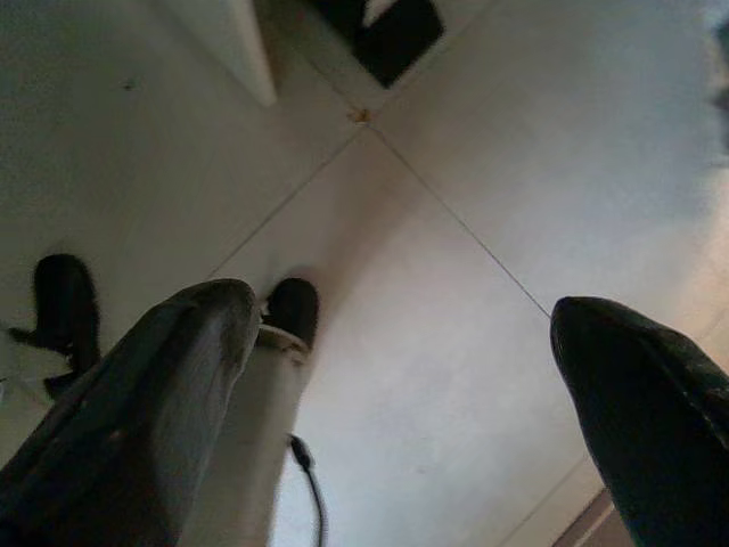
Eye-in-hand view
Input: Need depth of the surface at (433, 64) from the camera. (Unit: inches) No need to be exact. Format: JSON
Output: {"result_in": 25}
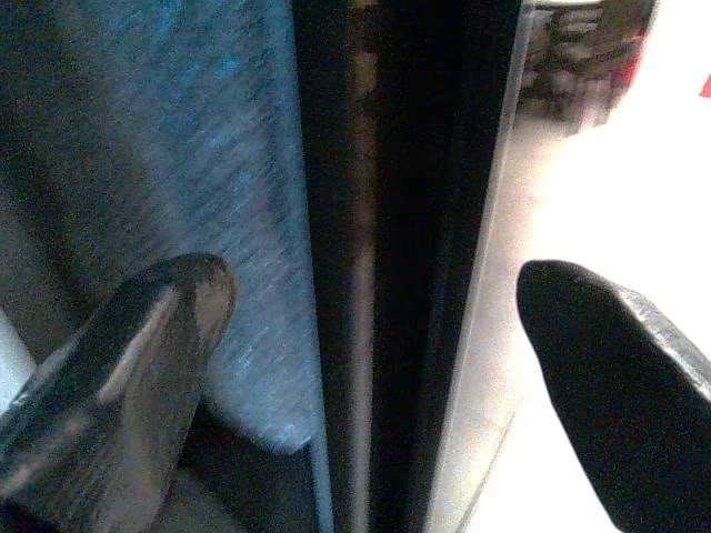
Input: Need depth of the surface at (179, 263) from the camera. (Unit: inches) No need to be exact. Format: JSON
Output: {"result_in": 3}
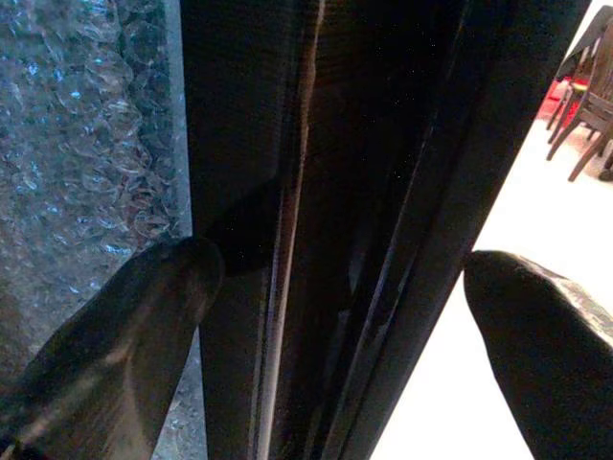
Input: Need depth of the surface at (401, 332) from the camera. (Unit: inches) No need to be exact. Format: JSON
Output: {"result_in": 5}
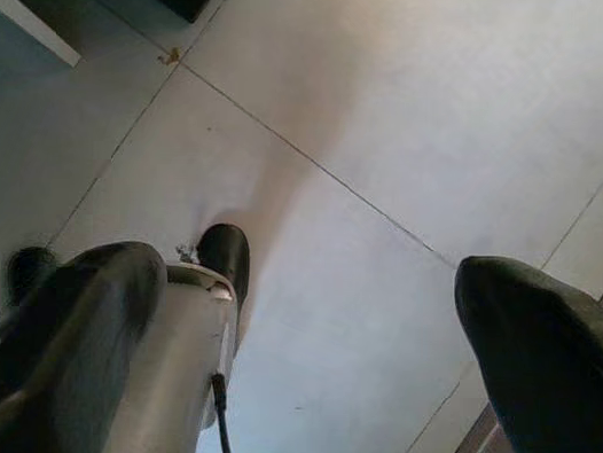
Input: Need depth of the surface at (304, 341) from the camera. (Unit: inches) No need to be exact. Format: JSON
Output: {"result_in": 25}
